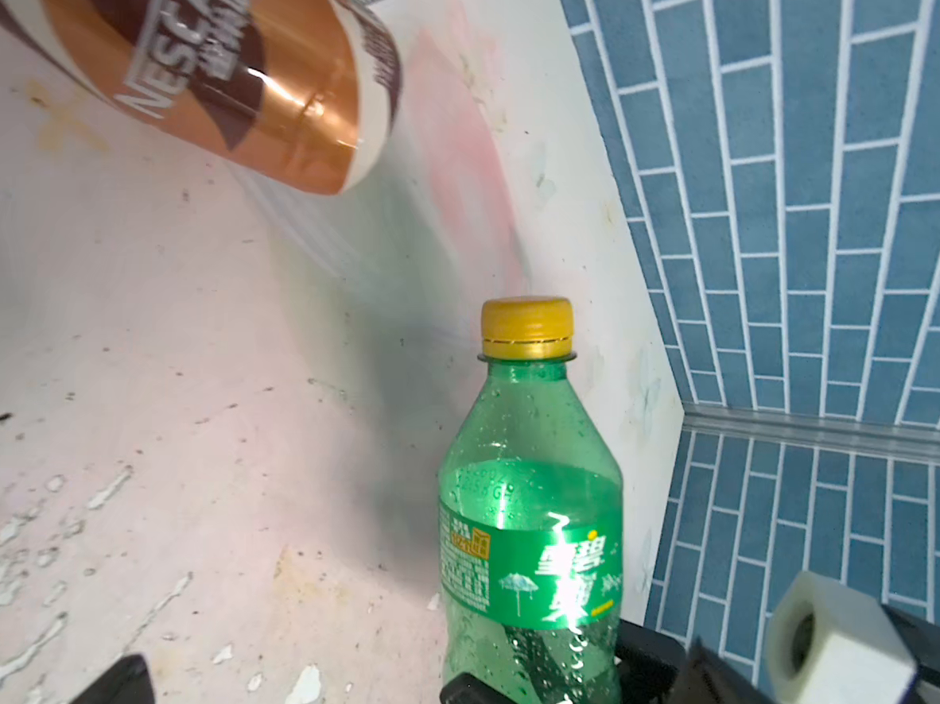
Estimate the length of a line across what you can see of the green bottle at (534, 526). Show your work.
Actual size ≈ 6.0 cm
Opposite edges: (440, 526), (621, 526)
Size in the image = 621 - 440 = 181 px
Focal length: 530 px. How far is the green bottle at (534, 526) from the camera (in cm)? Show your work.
Depth = focal length · actual size / size in the image = 530 · 6.0 / 181 = 17.6 cm
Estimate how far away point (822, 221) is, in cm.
51.5
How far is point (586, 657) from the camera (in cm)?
17.8
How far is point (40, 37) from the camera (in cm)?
12.7
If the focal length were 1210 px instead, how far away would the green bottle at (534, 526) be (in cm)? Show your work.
Depth = focal length · actual size / size in the image = 1210 · 6.0 / 181 = 40.1 cm
